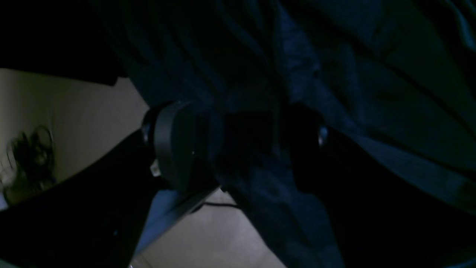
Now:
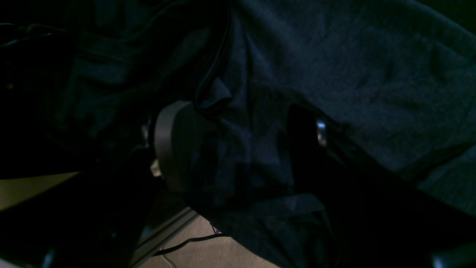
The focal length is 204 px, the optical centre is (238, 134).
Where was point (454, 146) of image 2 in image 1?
out of view
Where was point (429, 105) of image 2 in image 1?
out of view
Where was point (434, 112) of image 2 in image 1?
out of view
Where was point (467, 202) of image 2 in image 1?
out of view
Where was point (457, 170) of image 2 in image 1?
out of view
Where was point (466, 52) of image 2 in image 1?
out of view
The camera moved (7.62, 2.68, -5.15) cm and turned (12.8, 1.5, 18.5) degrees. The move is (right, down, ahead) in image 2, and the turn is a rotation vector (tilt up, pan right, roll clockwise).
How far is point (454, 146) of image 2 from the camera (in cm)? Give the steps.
Same point in image 1: out of view, so can't triangulate
Depth ≈ 13.9 cm
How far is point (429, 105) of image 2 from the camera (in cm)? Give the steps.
Same point in image 1: out of view, so can't triangulate
Depth ≈ 14.2 cm
